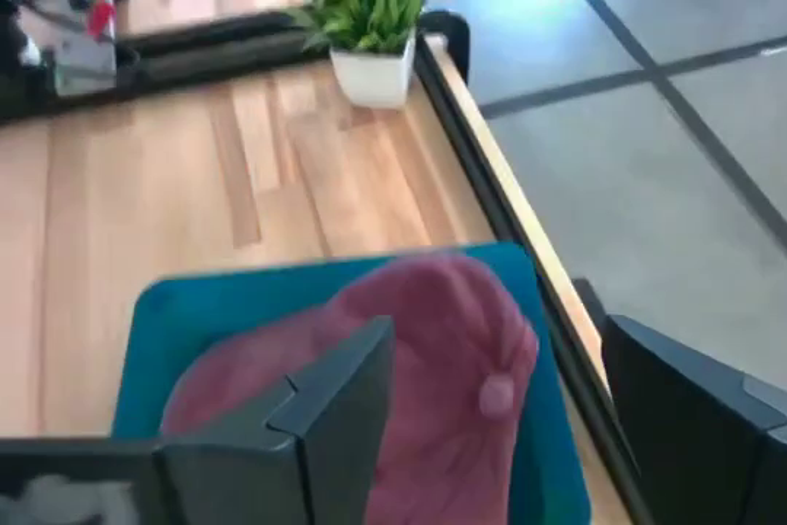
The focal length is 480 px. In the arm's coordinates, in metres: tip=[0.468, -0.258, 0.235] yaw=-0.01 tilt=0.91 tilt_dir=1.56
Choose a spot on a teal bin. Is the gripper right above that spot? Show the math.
Teal bin: at (193, 311)
Where the gripper would land: (488, 441)
Offset right in the picture: about -0.198 m
Offset up in the picture: about 0.102 m
Picture right, in the arm's axes = (cos(yaw), sin(yaw)) = (cos(-0.01), sin(-0.01)) = (1.000, -0.010)
Picture up, in the arm's axes = (-sin(yaw), cos(yaw)) = (0.010, 1.000)
Move = offset right * picture right + offset up * picture up = -0.198 * (1.000, -0.010) + 0.102 * (0.010, 1.000) = (-0.197, 0.104) m
Target = tip + move = (0.468, -0.258) + (-0.197, 0.104) = (0.271, -0.154) m
Distance to move = sqrt((-0.197)^2 + 0.104^2) = 0.223 m
Lined up (within 0.02 m)? 0.223 >= 0.02, so no
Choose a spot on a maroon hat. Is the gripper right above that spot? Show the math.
Maroon hat: at (464, 333)
Where the gripper would land: (488, 441)
Offset right in the picture: about -0.010 m
Offset up in the picture: about 0.050 m
Picture right, in the arm's axes = (cos(yaw), sin(yaw)) = (cos(-0.01), sin(-0.01)) = (1.000, -0.010)
Picture up, in the arm's axes = (-sin(yaw), cos(yaw)) = (0.010, 1.000)
Move = offset right * picture right + offset up * picture up = -0.010 * (1.000, -0.010) + 0.050 * (0.010, 1.000) = (-0.009, 0.050) m
Target = tip + move = (0.468, -0.258) + (-0.009, 0.050) = (0.459, -0.208) m
Distance to move = sqrt((-0.009)^2 + 0.050^2) = 0.051 m
Lined up (within 0.02 m)? 0.051 >= 0.02, so no
